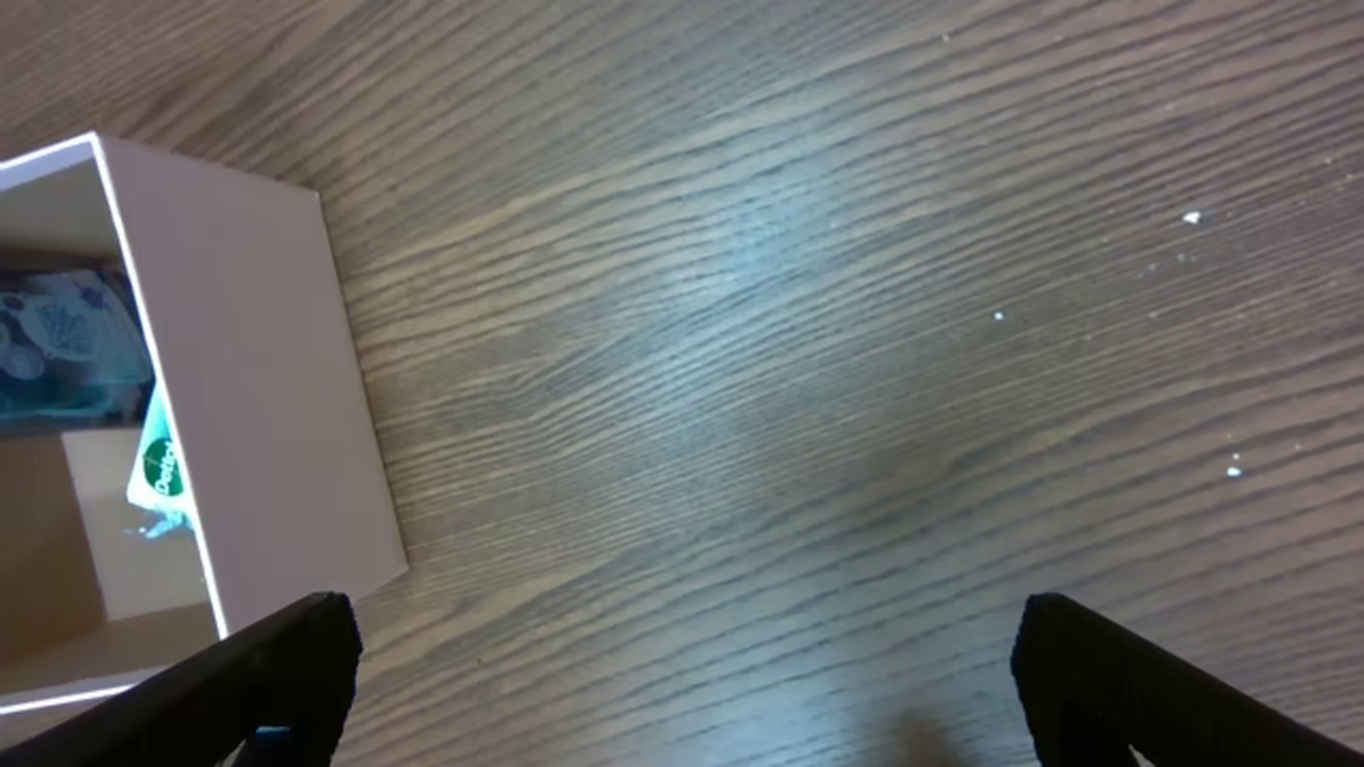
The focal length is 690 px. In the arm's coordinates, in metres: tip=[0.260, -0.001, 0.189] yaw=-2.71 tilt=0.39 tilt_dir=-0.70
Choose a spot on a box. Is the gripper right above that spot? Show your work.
Box: pixel (120, 599)
Going straight down, the gripper lands at: (760, 427)
Error right in the picture ≈ -0.336 m
Error up in the picture ≈ -0.105 m
Picture right, in the arm's axes = (cos(yaw), sin(yaw)) = (cos(-2.71), sin(-2.71)) = (-0.908, -0.418)
Picture up, in the arm's axes = (-sin(yaw), cos(yaw)) = (0.418, -0.908)
Move = error right · picture right + error up · picture up = -0.336 · (-0.908, -0.418) + (-0.105) · (0.418, -0.908) = (0.261, 0.236) m
New position = tip + move = (0.260, -0.001) + (0.261, 0.236) = (0.521, 0.235) m
Length of the move = √(0.261² + 0.236²) = 0.352 m
Lined up (within 0.02 m)? 0.352 ≥ 0.02, so no
